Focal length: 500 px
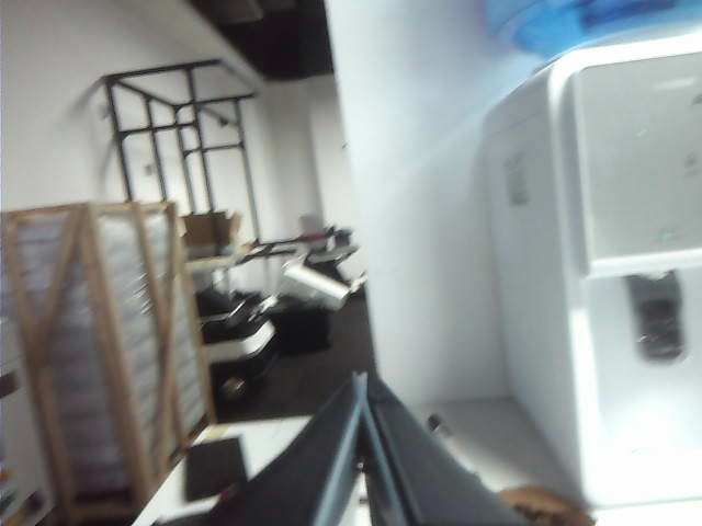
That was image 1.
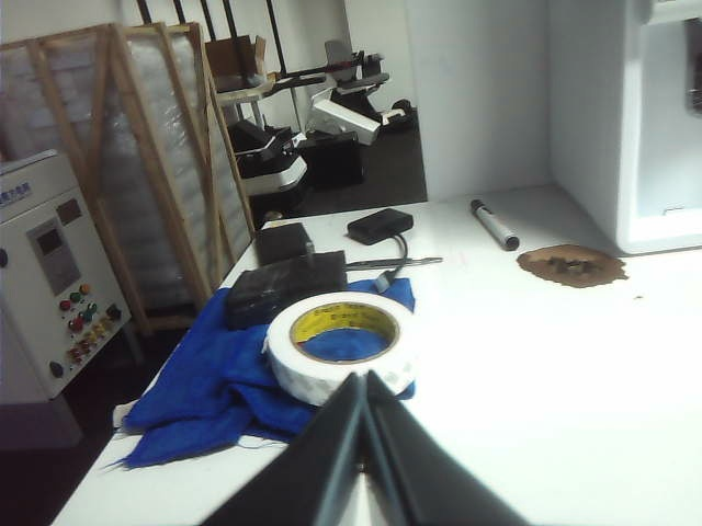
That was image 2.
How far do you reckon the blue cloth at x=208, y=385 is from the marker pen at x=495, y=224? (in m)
about 0.4 metres

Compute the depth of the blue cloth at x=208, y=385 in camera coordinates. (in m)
about 0.4 metres

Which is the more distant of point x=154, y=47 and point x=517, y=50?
point x=154, y=47

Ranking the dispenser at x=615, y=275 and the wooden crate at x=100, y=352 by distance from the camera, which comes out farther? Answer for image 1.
the wooden crate

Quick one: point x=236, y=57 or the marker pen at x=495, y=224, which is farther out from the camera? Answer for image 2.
point x=236, y=57

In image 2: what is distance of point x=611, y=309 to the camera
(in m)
about 0.4 metres

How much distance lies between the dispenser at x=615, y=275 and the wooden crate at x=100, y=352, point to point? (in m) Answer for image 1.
about 1.8 metres

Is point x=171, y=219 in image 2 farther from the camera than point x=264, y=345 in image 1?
no

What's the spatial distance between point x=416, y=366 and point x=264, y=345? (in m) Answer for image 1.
about 2.3 metres

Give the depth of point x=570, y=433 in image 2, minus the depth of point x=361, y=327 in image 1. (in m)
-3.1 metres

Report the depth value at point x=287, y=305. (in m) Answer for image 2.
about 0.4 metres

